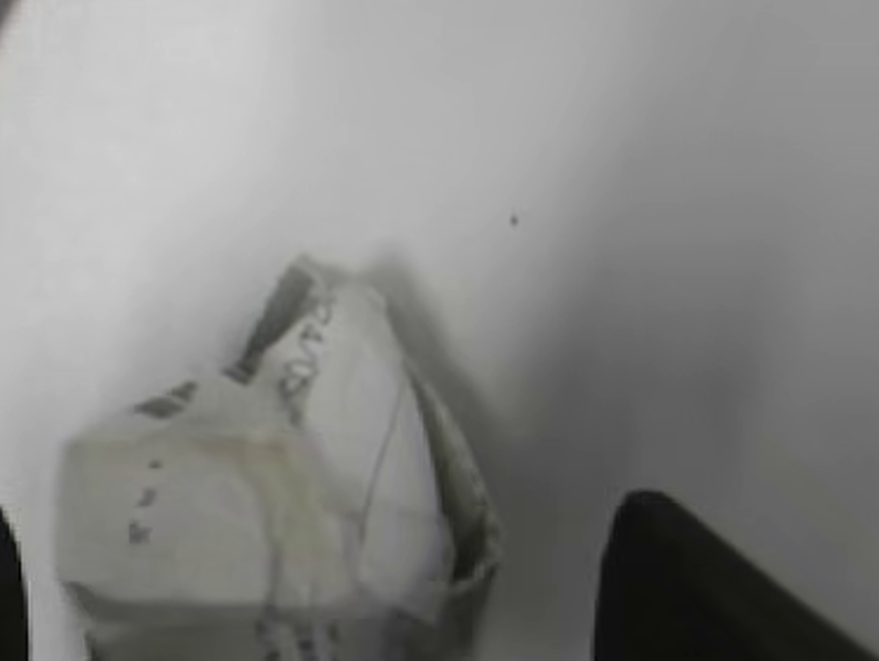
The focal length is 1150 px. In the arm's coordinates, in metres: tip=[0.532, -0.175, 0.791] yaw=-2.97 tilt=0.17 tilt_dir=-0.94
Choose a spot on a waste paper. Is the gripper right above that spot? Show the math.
Waste paper: at (278, 608)
Where the gripper would land: (314, 591)
Error right in the picture ≈ -0.003 m
Error up in the picture ≈ 0.007 m
Picture right, in the arm's axes = (cos(yaw), sin(yaw)) = (cos(-2.97), sin(-2.97)) = (-0.985, -0.171)
Picture up, in the arm's axes = (-sin(yaw), cos(yaw)) = (0.171, -0.985)
Move = error right × picture right + error up × picture up = -0.003 × (-0.985, -0.171) + 0.007 × (0.171, -0.985) = (0.004, -0.006) m
Goal = tip + move = (0.532, -0.175) + (0.004, -0.006) = (0.536, -0.181) m
Length of the move = √(0.004² + (-0.006)²) = 0.007 m
Lined up (within 0.02 m)? 0.007 < 0.02, so yes
